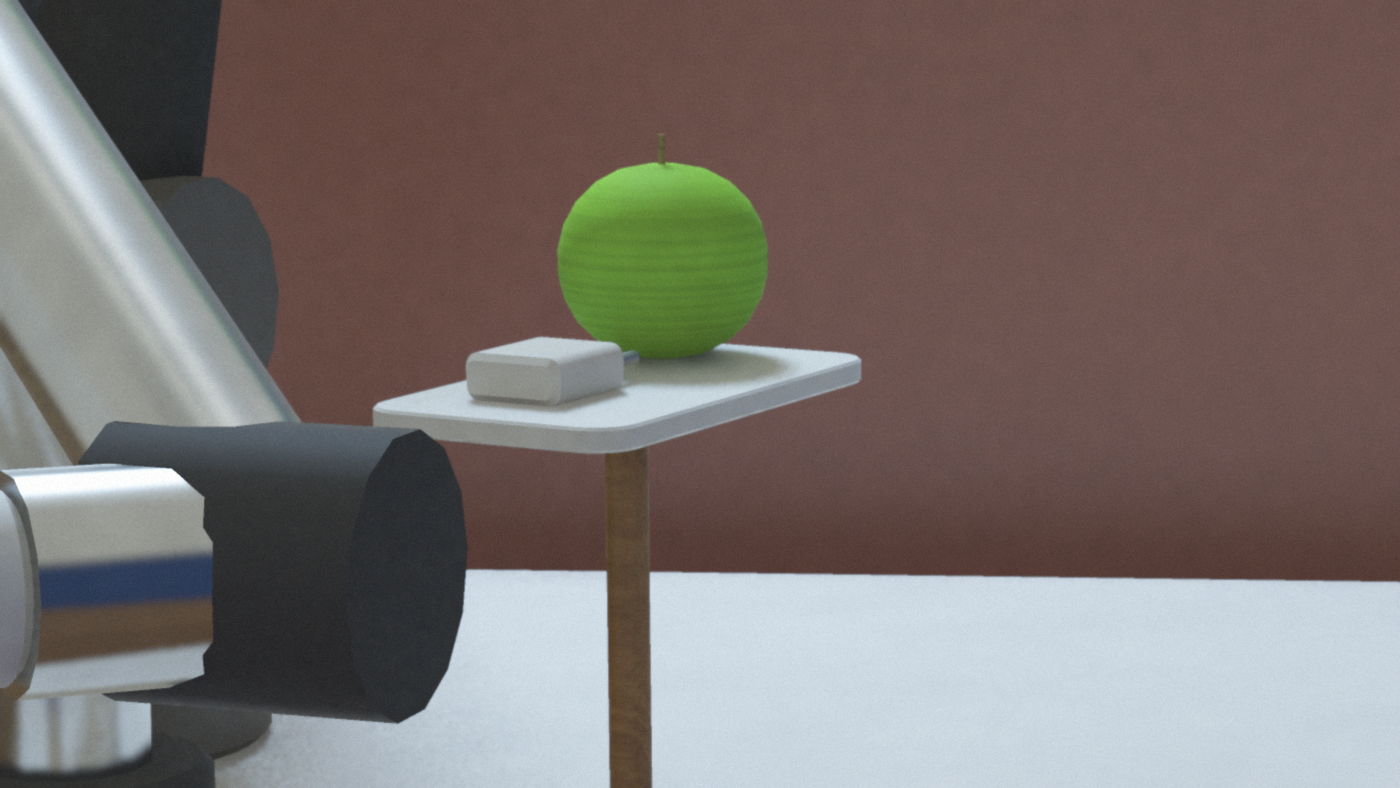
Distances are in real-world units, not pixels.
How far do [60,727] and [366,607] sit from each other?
347 millimetres

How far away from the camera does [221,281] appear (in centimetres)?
146.9

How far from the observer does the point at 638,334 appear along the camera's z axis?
1289 millimetres

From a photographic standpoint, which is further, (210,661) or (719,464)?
(719,464)

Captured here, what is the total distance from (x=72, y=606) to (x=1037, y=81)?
951mm

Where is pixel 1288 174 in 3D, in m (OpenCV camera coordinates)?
(0.280, -0.105, 1.840)

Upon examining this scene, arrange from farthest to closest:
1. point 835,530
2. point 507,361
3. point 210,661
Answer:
1. point 835,530
2. point 507,361
3. point 210,661

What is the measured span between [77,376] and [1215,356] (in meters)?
0.91

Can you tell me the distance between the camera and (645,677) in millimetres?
1279

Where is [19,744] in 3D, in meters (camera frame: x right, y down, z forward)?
(-0.230, 0.119, 1.308)

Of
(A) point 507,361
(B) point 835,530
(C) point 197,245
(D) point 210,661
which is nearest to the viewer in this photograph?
(D) point 210,661

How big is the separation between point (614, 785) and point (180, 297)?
0.30 meters

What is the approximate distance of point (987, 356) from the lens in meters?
1.87

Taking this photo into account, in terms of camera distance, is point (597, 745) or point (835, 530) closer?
point (597, 745)

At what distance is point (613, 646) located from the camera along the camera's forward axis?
1277 millimetres

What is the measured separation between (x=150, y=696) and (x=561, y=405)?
233 millimetres

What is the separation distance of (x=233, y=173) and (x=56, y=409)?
85.3 cm

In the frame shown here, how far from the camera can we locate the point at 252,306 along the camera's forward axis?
4.886ft

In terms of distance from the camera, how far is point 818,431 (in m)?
1.89

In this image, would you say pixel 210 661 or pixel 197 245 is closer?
pixel 210 661

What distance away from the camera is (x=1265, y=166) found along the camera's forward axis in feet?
6.04

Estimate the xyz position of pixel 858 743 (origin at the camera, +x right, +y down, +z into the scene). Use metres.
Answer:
(0.061, 0.135, 1.489)

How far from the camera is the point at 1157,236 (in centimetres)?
185.2
